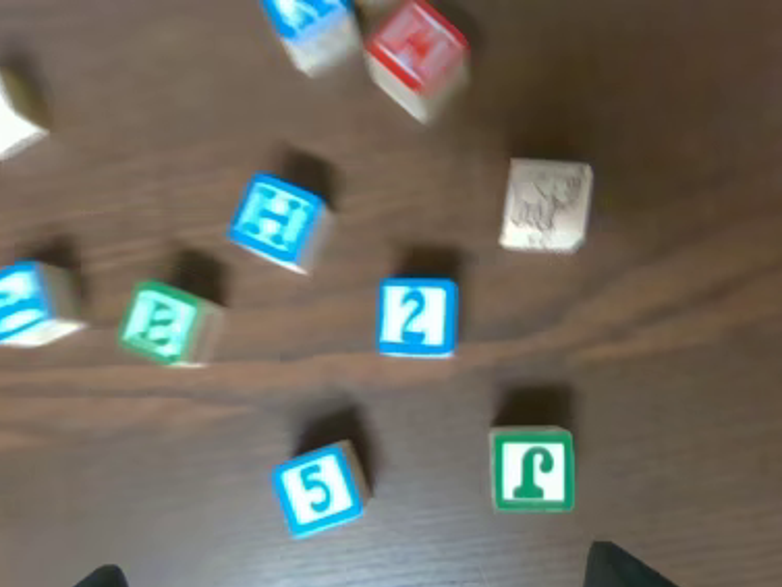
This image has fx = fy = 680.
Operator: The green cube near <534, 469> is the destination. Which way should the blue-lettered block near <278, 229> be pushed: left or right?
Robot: right
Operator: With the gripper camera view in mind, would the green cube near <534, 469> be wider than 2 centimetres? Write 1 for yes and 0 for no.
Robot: 1
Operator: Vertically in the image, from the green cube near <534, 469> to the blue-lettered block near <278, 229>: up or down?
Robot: up
